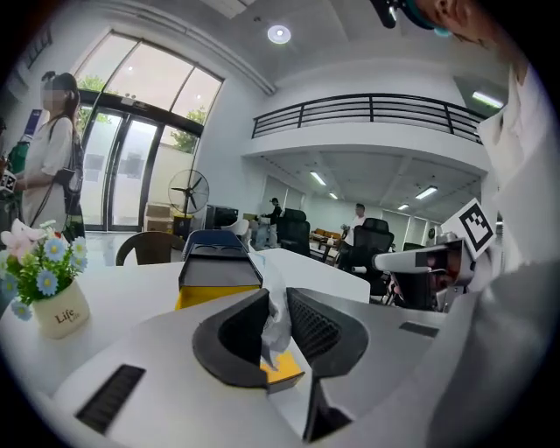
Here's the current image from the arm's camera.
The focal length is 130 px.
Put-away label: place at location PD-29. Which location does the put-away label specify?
The label specifies location PD-29.

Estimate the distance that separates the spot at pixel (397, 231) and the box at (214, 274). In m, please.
5.84

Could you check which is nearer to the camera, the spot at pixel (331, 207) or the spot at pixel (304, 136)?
spot at pixel (304, 136)

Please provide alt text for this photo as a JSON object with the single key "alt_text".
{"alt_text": "Wide-angle view from a gripper over a white table in a bright, high-ceilinged room, with people and office chairs in the background."}

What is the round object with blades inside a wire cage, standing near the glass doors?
An electric fan

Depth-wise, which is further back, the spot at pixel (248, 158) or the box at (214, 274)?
spot at pixel (248, 158)

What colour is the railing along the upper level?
The railing along the upper level is black.

